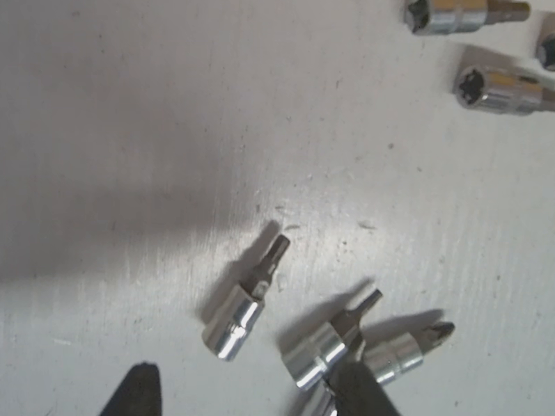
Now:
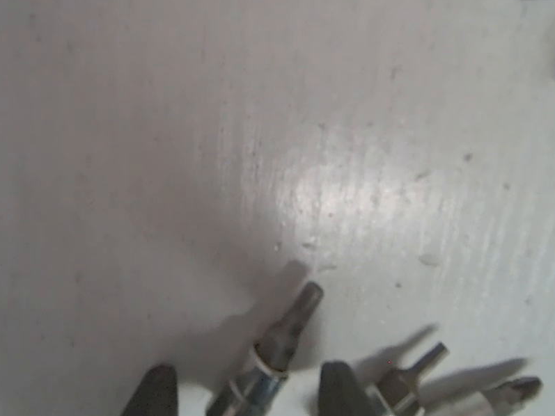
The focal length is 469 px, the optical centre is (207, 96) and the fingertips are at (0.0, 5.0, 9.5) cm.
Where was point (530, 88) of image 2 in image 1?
[430, 98]
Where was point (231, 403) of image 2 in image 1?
[222, 328]
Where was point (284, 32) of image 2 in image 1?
[264, 53]
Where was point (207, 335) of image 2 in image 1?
[205, 274]
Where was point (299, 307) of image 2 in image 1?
[273, 254]
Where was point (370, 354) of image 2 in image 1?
[326, 299]
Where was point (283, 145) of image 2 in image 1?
[262, 131]
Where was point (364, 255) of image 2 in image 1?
[320, 218]
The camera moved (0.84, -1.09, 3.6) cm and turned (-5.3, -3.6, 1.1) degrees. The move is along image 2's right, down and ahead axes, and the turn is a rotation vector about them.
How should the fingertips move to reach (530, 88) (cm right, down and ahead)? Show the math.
Same point in image 1: (430, 98)
Lens distortion: small
Without the rotation = (430, 98) rotated by (5.3, 3.6, -1.1) degrees = (468, 49)
Parallax in x = 468 - 530 = -62 px
Pixels from centre = 468 - 207 = 261 px
Depth = (focal length * move right - pixels from centre * move ahead) / parallax = (469 * 0.84 - 261 * 3.6) / (-62) = (393.96 - 939.6) / (-62) = -545.64 / (-62) = 8.8 cm
Right of the camera = (x - centre x) * depth / focal length = (530 - 207) * 8.8 / 469 = 6.1 cm
Down from the camera = (y - centre y) * depth / focal length = (88 - 96) * 8.8 / 469 = -0.2 cm
Offset = (right, down, depth) - fingertips = (6.1, -0.2, 8.8) - (0.0, 5.0, 9.5) = (6.1, -5.2, -0.7) cm
Is that point where the fingertips would close? no
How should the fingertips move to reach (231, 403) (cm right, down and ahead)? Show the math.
Same point in image 1: (222, 328)
Lens distortion: small
Without the rotation = (222, 328) rotated by (5.3, 3.6, -1.1) degrees = (254, 276)
Parallax in y = 276 - 403 = -127 px
Pixels from centre = 276 - 96 = 180 px
Depth = (focal length * move down - pixels from centre * move ahead) / parallax = (469 * (-1.09) - 180 * 3.6) / (-127) = (-511.21 - 648) / (-127) = -1159.21 / (-127) = 9.1 cm
Right of the camera ~ 0.5 cm
Down from the camera ~ 5.6 cm
Offset = (right, down, depth) - fingertips = (0.5, 5.6, 9.1) - (0.0, 5.0, 9.5) = (0.5, 0.6, -0.4) cm
Is that point where the fingertips would close? yes
